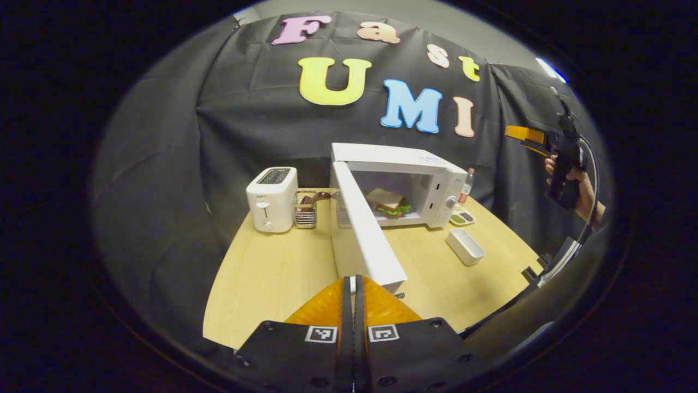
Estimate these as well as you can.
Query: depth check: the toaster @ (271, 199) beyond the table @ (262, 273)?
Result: Yes
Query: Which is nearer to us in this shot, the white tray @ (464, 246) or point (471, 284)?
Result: point (471, 284)
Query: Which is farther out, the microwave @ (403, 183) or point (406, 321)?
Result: microwave @ (403, 183)
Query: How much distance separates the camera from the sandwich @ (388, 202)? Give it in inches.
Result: 24.7
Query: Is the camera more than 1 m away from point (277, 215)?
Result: No
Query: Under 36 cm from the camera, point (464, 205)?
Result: No
